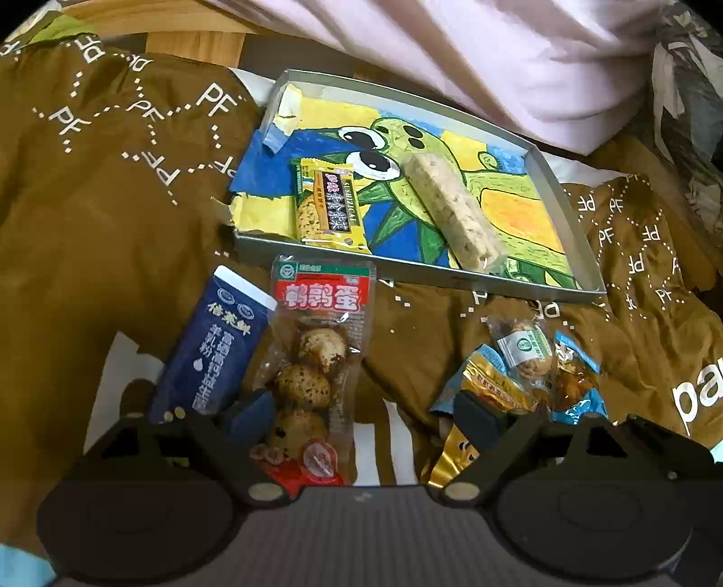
[request] Compare pixel (328,243) with pixel (324,508): which one is closer to the camera?
[reply] pixel (324,508)
[request] Give the depth of pixel (364,482) relative to the camera. A rough figure will do.
[reply] 15 cm
[request] am i right that pixel (292,75) is further from camera than pixel (104,368)
[reply] yep
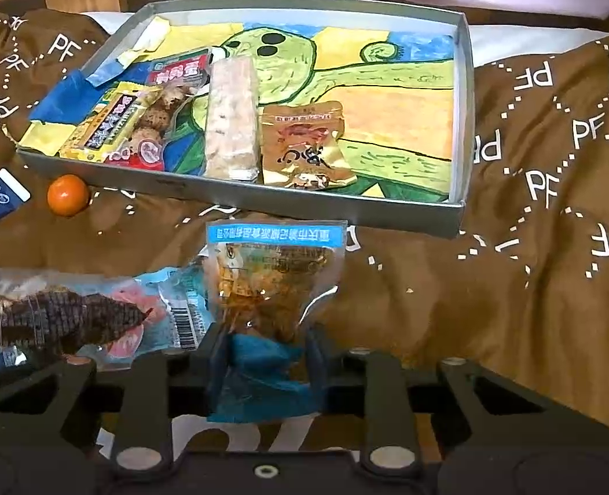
[request] Compare pixel (52,115) with pixel (268,483): which one is closer to the camera?
[reply] pixel (268,483)
[request] Give the depth of pixel (63,156) relative to the camera. A rough figure will do.
[reply] 31 cm
[request] am i right that pixel (139,27) is further from camera than pixel (208,204)
[reply] yep
